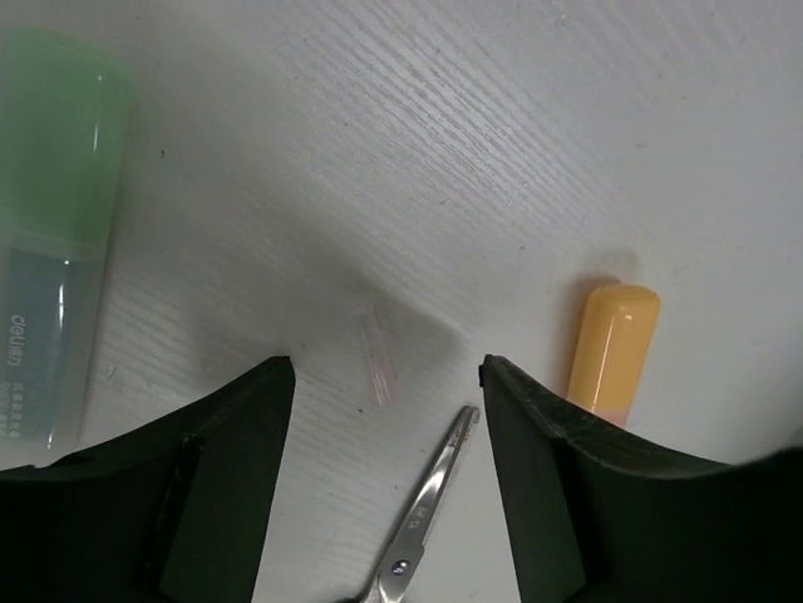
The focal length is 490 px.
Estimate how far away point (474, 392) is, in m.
0.170
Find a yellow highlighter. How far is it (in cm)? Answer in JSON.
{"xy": [620, 313], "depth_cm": 15.2}
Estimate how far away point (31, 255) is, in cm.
10.8
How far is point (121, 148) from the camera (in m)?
0.109
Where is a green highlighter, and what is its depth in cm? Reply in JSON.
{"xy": [65, 94], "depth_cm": 9.8}
